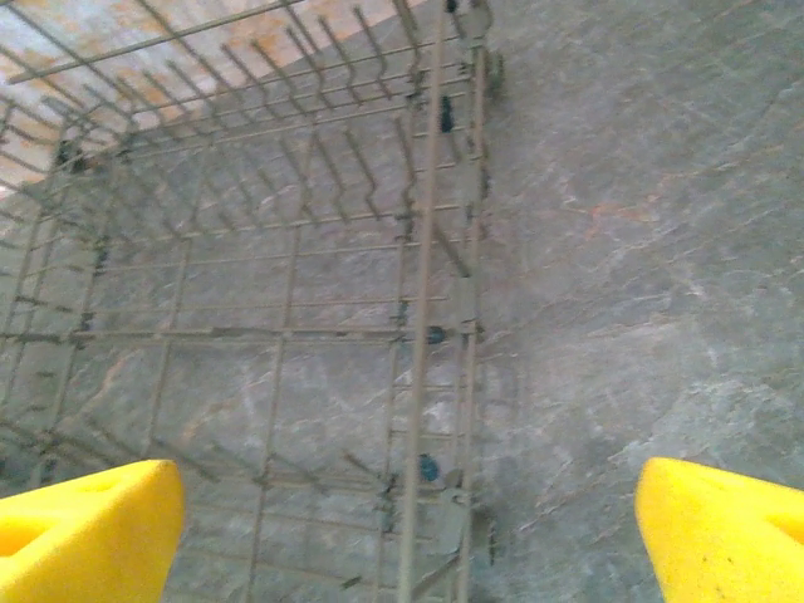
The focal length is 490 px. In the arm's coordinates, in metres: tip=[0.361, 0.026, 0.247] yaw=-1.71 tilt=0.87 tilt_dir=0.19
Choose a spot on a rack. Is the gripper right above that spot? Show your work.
Rack: at (467, 302)
Going straight down, the gripper lands at: (548, 478)
Error right in the image ≈ -0.024 m
Error up in the image ≈ 0.089 m
Image right, in the arm's axes = (cos(yaw), sin(yaw)) = (cos(-1.71), sin(-1.71)) = (-0.139, -0.990)
Image up, in the arm's axes = (-sin(yaw), cos(yaw)) = (0.990, -0.139)
Move = error right × image right + error up × image up = -0.024 × (-0.139, -0.990) + 0.089 × (0.990, -0.139) = (0.091, 0.011) m
Goal = tip + move = (0.361, 0.026) + (0.091, 0.011) = (0.452, 0.037) m
Length of the move = √(0.091² + 0.011²) = 0.092 m
Lined up (within 0.02 m)? 0.092 ≥ 0.02, so no
